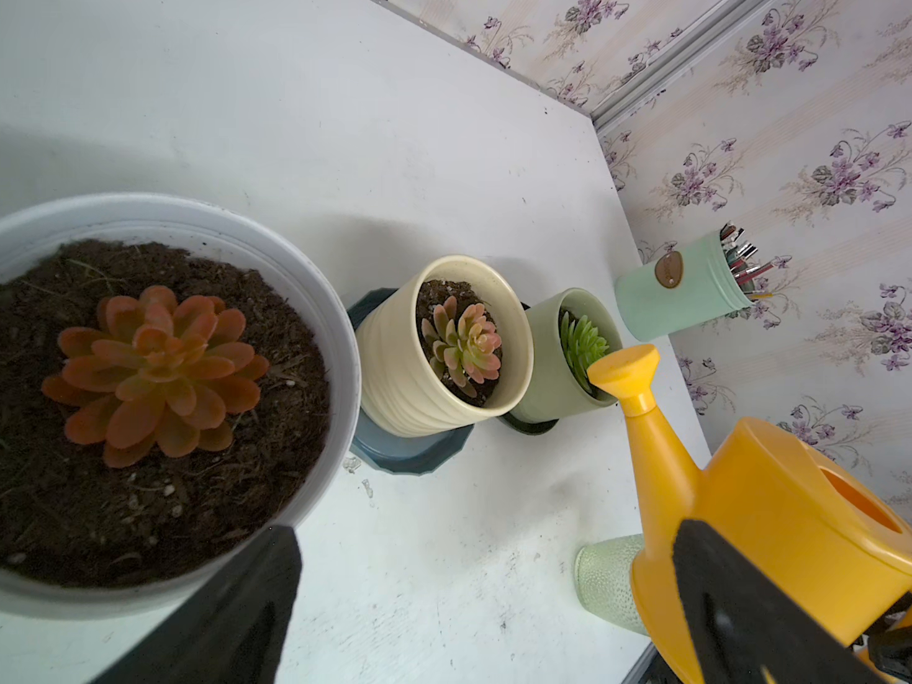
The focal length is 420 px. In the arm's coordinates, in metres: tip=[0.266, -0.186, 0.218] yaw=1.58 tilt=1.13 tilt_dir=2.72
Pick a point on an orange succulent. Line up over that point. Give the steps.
Orange succulent: pixel (159, 372)
Going straight down, the gripper lands at: (242, 547)
Error right in the picture ≈ -0.067 m
Error up in the picture ≈ 0.050 m
Picture right, in the arm's axes = (cos(yaw), sin(yaw)) = (cos(1.58), sin(1.58)) = (-0.009, 1.000)
Picture up, in the arm's axes = (-sin(yaw), cos(yaw)) = (-1.000, -0.009)
Move = error right × picture right + error up × picture up = -0.067 × (-0.009, 1.000) + 0.050 × (-1.000, -0.009) = (-0.049, -0.067) m
New position = tip + move = (0.266, -0.186) + (-0.049, -0.067) = (0.217, -0.253) m
Length of the move = √((-0.049)² + (-0.067)²) = 0.083 m
Already lined up (within 0.02 m)? 0.083 ≥ 0.02, so no
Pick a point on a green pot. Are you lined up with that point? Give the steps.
Green pot: pixel (557, 398)
Going straight down, the gripper lands at: (242, 547)
Error right in the picture ≈ 0.196 m
Error up in the picture ≈ 0.102 m
Picture right, in the arm's axes = (cos(yaw), sin(yaw)) = (cos(1.58), sin(1.58)) = (-0.009, 1.000)
Picture up, in the arm's axes = (-sin(yaw), cos(yaw)) = (-1.000, -0.009)
Move = error right × picture right + error up × picture up = 0.196 × (-0.009, 1.000) + 0.102 × (-1.000, -0.009) = (-0.104, 0.195) m
New position = tip + move = (0.266, -0.186) + (-0.104, 0.195) = (0.162, 0.009) m
Length of the move = √((-0.104)² + 0.195²) = 0.221 m
Lined up (within 0.02 m)? 0.221 ≥ 0.02, so no
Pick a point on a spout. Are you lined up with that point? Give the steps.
Spout: pixel (623, 372)
Going straight down, the gripper lands at: (242, 547)
Error right in the picture ≈ 0.133 m
Error up in the picture ≈ 0.081 m
Picture right, in the arm's axes = (cos(yaw), sin(yaw)) = (cos(1.58), sin(1.58)) = (-0.009, 1.000)
Picture up, in the arm's axes = (-sin(yaw), cos(yaw)) = (-1.000, -0.009)
Move = error right × picture right + error up × picture up = 0.133 × (-0.009, 1.000) + 0.081 × (-1.000, -0.009) = (-0.082, 0.132) m
New position = tip + move = (0.266, -0.186) + (-0.082, 0.132) = (0.184, -0.054) m
Length of the move = √((-0.082)² + 0.132²) = 0.155 m
Lined up (within 0.02 m)? 0.155 ≥ 0.02, so no
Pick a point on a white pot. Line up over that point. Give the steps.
White pot: pixel (7, 247)
Going straight down, the gripper lands at: (242, 547)
Error right in the picture ≈ -0.115 m
Error up in the picture ≈ 0.078 m
Picture right, in the arm's axes = (cos(yaw), sin(yaw)) = (cos(1.58), sin(1.58)) = (-0.009, 1.000)
Picture up, in the arm's axes = (-sin(yaw), cos(yaw)) = (-1.000, -0.009)
Move = error right × picture right + error up × picture up = -0.115 × (-0.009, 1.000) + 0.078 × (-1.000, -0.009) = (-0.077, -0.116) m
New position = tip + move = (0.266, -0.186) + (-0.077, -0.116) = (0.189, -0.302) m
Length of the move = √((-0.077)² + (-0.116)²) = 0.139 m
Already lined up (within 0.02 m)? 0.139 ≥ 0.02, so no
